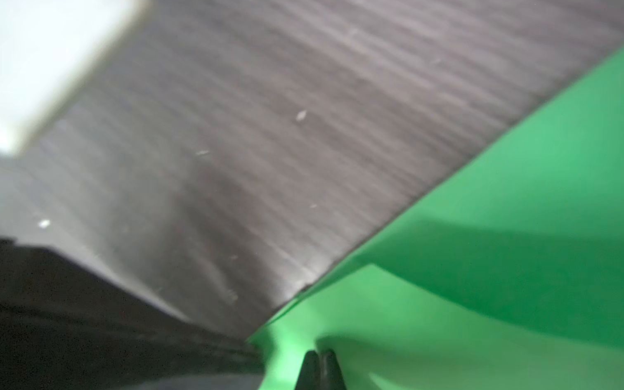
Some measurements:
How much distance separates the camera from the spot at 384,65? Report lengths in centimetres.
About 8.0 cm from the camera.
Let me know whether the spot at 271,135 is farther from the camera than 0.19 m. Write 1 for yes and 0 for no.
0
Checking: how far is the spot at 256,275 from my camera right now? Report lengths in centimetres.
Around 10.6 cm.
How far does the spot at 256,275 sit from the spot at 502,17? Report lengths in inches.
Around 4.2 in, point to point.
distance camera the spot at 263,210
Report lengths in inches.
It's roughly 4.0 in from the lens.
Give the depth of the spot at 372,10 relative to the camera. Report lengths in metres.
Looks like 0.080 m.
